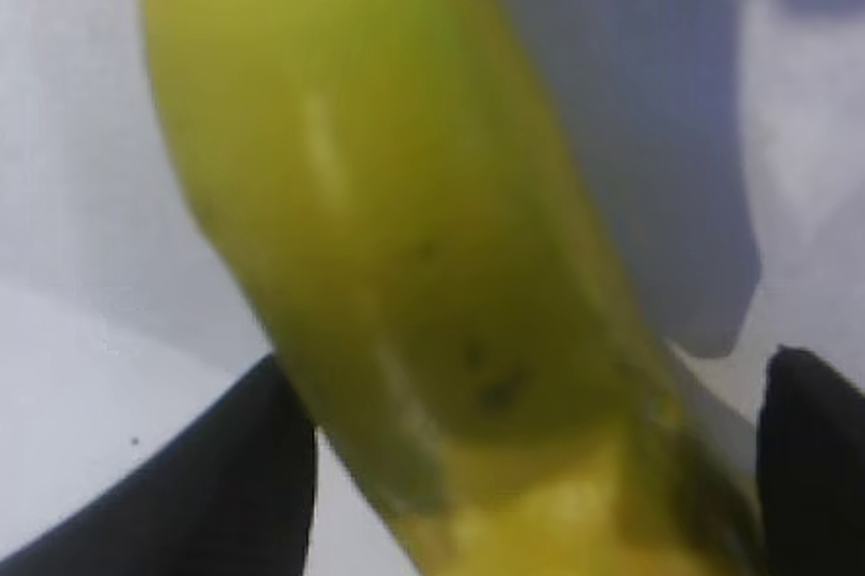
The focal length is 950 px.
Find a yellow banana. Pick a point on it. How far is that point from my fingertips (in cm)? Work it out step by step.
Where the fingertips would meet: at (539, 421), depth: about 12.0 cm
Yellow banana: at (375, 171), depth: about 7.4 cm
Ahead = object depth - fingertip depth = 7.4 - 12.0 = -4.6 cm
Right of the fingertips: about -1.4 cm
Down from the fingertips: about -3.2 cm
Total distance = sqrt(ahead^2 + right^2 + down^2) = sqrt((-4.6)^2 + (-1.4)^2 + (-3.2)^2) = 5.8 cm
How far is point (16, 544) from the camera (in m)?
0.154
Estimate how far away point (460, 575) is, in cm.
9.5
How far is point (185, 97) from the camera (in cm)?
7.4
